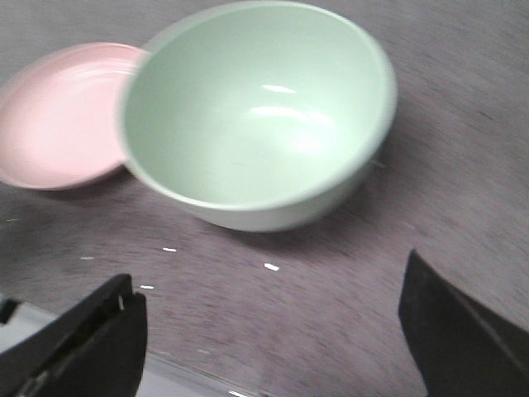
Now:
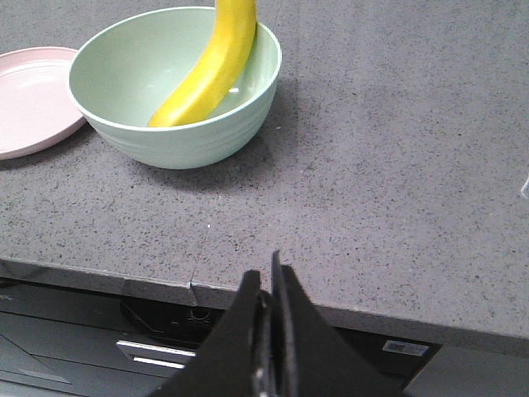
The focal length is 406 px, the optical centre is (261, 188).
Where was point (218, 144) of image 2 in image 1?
[305, 218]
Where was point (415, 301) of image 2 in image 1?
out of view
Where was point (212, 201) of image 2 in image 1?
[289, 269]
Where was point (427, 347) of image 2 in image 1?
out of view
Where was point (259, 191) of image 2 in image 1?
[352, 262]
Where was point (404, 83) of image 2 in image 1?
out of view
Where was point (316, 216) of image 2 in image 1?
hidden
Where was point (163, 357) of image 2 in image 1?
hidden
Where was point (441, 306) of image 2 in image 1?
out of view
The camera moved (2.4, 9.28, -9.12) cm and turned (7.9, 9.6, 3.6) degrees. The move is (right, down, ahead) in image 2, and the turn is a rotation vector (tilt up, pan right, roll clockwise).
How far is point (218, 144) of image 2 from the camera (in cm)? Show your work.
In image 1: (305, 218)
Lens distortion: small
Corrected for the turn = (305, 218) rotated by (-7.9, -9.6, -3.6) degrees = (241, 274)
Shift in y = 274 - 144 = 130 px
Pixels from centre = 274 - 188 = 86 px
Depth = (focal length * move down - pixels from centre * move ahead) / shift = (406 * 9.28 - 86 * (-9.12)) / 130 = (3767.68 - (-784.32)) / 130 = 4552 / 130 = 35.0 cm
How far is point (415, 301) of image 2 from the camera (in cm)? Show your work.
In image 1: out of view, so can't triangulate
Depth by eye ≈ 31.9 cm
